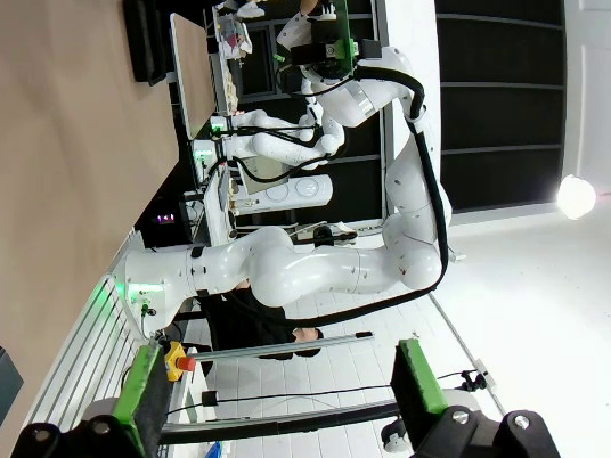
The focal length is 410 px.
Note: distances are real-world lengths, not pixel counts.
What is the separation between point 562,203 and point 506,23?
2.94m

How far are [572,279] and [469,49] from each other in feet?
9.77

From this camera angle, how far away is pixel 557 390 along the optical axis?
263.9cm

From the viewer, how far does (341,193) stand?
5.25 meters

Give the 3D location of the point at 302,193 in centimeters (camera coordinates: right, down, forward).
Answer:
(-3.2, -43.0, 493.1)

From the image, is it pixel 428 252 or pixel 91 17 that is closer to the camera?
pixel 91 17

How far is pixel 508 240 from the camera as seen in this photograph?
4.84 metres

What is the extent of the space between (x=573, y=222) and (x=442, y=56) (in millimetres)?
2970

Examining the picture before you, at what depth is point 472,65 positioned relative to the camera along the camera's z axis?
15.081 ft

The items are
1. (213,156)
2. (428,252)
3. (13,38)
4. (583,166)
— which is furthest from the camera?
(583,166)

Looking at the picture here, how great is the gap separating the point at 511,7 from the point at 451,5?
35.83 inches

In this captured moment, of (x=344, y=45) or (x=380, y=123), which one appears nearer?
(x=344, y=45)

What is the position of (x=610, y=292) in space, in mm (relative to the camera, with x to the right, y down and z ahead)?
(3288, 657, 3544)

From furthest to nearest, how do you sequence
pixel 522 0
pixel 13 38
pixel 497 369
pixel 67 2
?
pixel 522 0 > pixel 497 369 > pixel 67 2 > pixel 13 38

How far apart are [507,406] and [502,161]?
3573mm

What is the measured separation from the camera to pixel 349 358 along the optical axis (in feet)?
11.29

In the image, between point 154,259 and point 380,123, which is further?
point 380,123

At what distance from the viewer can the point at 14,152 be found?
0.956 ft

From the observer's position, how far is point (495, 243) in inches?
191.17

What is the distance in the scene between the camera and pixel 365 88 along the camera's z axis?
0.69m

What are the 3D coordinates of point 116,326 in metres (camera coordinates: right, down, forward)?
(-0.394, 0.205, 0.787)

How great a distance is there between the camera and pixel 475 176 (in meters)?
5.21

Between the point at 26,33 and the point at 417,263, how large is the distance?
2.618 feet
